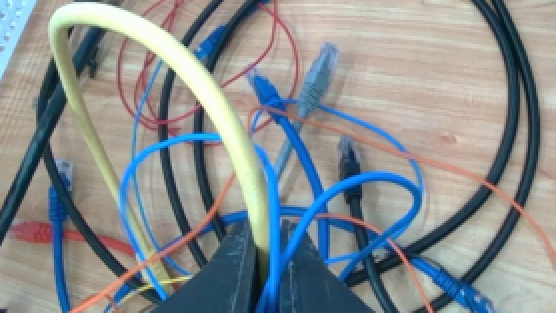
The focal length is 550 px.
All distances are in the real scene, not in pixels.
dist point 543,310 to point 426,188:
8.7cm
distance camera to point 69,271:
35.8cm
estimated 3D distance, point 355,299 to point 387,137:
24.7cm
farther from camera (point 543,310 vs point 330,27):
point 330,27
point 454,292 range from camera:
28.2cm
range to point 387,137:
32.8cm
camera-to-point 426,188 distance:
31.4cm
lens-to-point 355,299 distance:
9.0cm
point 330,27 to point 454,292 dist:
18.5cm
